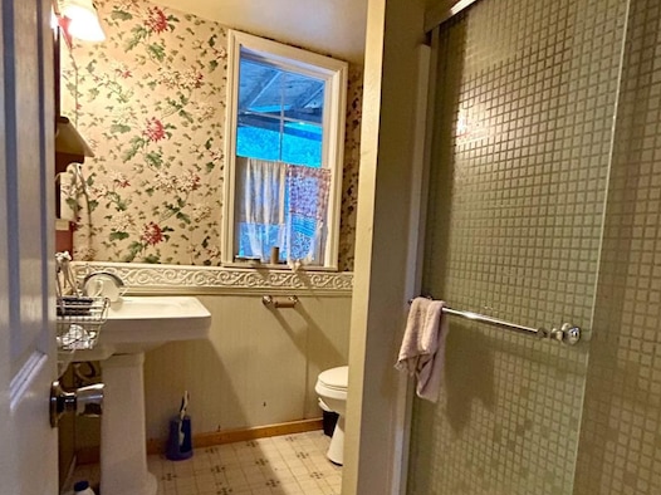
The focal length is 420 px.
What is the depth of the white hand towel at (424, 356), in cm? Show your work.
Opposite edges: (435, 300), (419, 398)
True span ~ 29.4 cm
Span in the image = sqrt((435 - 419)**2 + (398 - 300)**2) = 99 px
Distance = focal length * true span / span in the image = 420 * 29.4 / 99 = 124.7 cm
